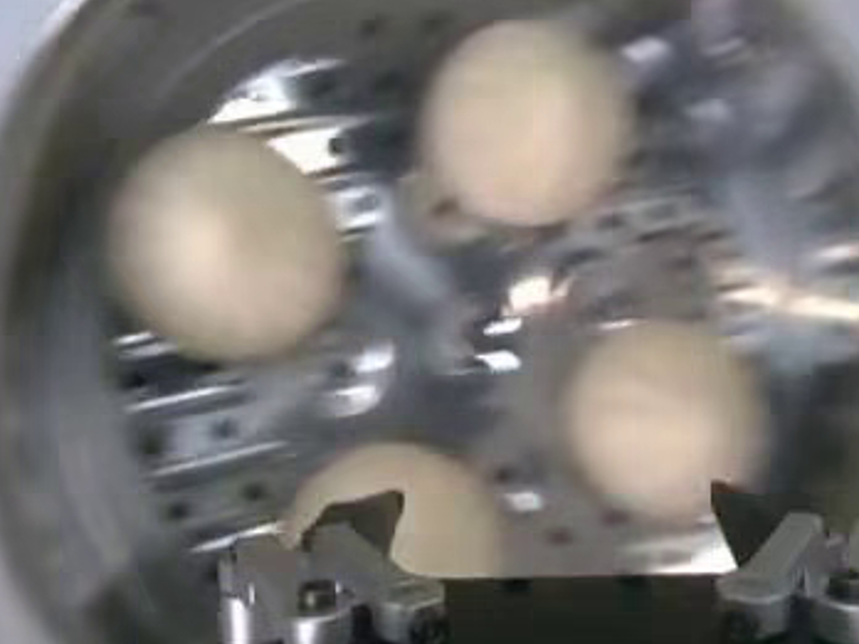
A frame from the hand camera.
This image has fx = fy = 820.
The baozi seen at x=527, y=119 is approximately 7.4 centimetres in width.
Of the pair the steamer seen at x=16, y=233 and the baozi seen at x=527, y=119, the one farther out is the baozi.
